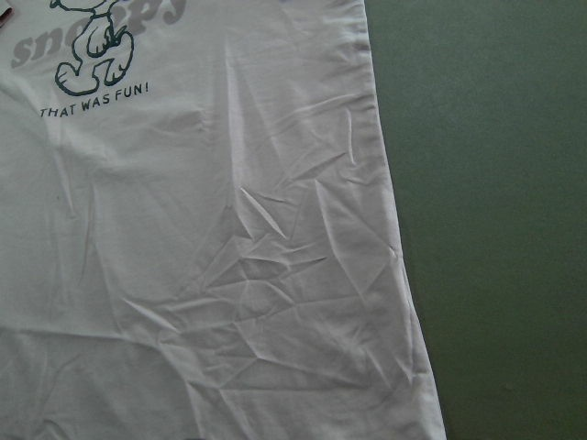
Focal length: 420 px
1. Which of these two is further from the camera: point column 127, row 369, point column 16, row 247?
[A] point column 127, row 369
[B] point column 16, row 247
B
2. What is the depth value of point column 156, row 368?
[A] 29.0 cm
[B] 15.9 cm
A
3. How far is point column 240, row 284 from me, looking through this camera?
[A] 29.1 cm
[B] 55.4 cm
A
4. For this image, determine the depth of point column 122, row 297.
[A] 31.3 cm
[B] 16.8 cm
A
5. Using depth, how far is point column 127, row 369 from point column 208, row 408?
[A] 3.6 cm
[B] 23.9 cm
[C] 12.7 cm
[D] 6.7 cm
D
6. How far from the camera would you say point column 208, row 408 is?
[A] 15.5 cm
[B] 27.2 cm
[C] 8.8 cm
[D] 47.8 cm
B
